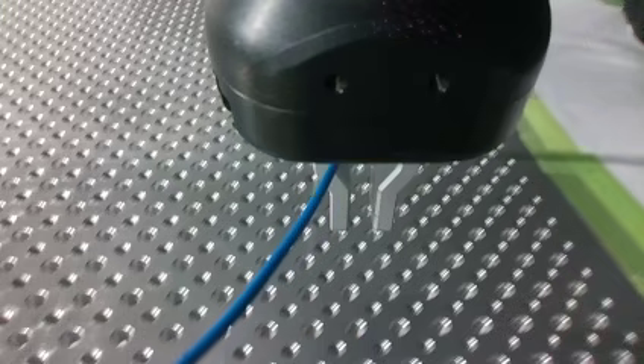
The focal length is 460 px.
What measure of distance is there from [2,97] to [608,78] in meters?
0.54

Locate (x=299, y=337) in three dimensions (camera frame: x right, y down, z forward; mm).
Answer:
(-12, 62, 201)

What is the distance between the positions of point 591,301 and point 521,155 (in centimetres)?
12.9

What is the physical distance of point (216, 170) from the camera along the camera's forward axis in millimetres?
285

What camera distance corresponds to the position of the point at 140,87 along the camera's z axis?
1.157ft

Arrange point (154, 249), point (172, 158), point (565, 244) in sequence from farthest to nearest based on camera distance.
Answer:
1. point (172, 158)
2. point (565, 244)
3. point (154, 249)

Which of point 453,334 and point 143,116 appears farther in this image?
point 143,116

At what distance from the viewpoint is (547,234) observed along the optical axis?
27.0 centimetres

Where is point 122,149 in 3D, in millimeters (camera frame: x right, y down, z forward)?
(-129, -30, 292)

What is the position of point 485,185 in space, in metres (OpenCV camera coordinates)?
(0.103, -0.007, 0.301)

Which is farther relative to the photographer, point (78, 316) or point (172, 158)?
point (172, 158)

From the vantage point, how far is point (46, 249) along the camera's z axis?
22.5cm

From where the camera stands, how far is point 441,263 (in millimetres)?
244

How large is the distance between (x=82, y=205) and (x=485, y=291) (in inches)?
8.54

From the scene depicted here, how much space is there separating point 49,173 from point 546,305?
0.917 feet

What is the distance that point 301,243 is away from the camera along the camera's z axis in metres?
0.24

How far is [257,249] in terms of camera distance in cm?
23.9

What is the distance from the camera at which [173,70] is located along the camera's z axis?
15.02 inches

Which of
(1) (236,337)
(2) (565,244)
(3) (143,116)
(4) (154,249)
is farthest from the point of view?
(3) (143,116)

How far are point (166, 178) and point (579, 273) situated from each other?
0.24 meters

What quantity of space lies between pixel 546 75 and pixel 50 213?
43.7 centimetres

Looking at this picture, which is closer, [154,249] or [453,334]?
[453,334]

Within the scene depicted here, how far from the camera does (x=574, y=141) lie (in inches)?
14.00
